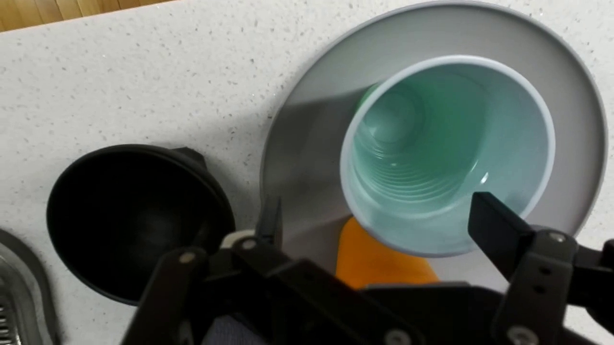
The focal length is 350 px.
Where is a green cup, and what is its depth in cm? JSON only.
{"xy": [441, 153], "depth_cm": 22.6}
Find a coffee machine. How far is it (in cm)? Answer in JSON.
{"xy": [14, 294], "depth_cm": 27.9}
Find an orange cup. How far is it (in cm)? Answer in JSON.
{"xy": [381, 266], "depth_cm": 21.3}
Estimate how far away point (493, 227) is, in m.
0.140
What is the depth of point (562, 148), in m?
0.275
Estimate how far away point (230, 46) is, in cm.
25.0
